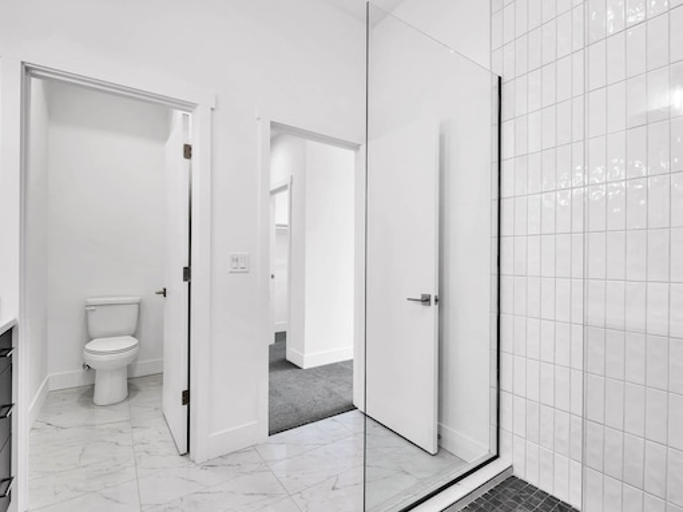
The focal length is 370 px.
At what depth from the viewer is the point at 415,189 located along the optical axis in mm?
1749

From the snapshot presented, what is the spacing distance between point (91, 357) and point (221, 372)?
1280 mm

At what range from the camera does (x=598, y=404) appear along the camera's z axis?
1.33m

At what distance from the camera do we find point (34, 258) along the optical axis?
258 centimetres

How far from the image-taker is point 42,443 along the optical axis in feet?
7.11

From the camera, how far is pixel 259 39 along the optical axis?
2186 mm

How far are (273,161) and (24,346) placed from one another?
3448mm

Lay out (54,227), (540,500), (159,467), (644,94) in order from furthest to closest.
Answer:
(54,227)
(159,467)
(540,500)
(644,94)

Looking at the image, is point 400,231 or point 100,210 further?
point 100,210

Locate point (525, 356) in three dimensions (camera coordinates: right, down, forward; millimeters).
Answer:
(875, 474, 1661)

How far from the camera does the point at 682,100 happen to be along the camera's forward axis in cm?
107

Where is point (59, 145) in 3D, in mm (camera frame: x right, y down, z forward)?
(-2269, -895, 3142)

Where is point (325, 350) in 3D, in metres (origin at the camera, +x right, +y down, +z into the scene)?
(-0.15, 0.96, 3.69)

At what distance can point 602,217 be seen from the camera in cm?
132

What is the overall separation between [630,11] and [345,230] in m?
2.86

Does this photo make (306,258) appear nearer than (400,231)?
No

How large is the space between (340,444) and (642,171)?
76.9 inches

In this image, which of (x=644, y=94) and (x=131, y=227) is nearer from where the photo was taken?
(x=644, y=94)

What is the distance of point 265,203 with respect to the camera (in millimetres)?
2162

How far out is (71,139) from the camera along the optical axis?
3.18 m

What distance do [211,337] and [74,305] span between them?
6.26 ft

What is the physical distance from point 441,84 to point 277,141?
3.06 metres

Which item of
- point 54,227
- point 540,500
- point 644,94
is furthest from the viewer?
point 54,227
